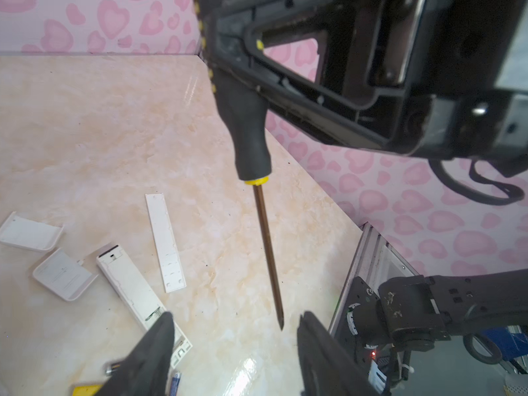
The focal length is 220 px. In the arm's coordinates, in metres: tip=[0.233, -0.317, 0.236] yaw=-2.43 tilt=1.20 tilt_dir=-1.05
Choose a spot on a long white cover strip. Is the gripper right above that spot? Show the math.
Long white cover strip: at (165, 243)
Where the gripper would land: (144, 370)
Offset right in the picture ≈ -0.006 m, after correcting for the viewing angle (in raw pixels, the point is right of the landing spot)
Offset up in the picture ≈ 0.144 m
Picture right, in the arm's axes = (cos(yaw), sin(yaw)) = (cos(-2.43), sin(-2.43)) = (-0.757, -0.653)
Picture up, in the arm's axes = (-sin(yaw), cos(yaw)) = (0.653, -0.757)
Move = offset right × picture right + offset up × picture up = -0.006 × (-0.757, -0.653) + 0.144 × (0.653, -0.757) = (0.099, -0.105) m
Goal = tip + move = (0.233, -0.317) + (0.099, -0.105) = (0.332, -0.422) m
Length of the move = √(0.099² + (-0.105)²) = 0.144 m
Lined up (within 0.02 m)? 0.144 ≥ 0.02, so no
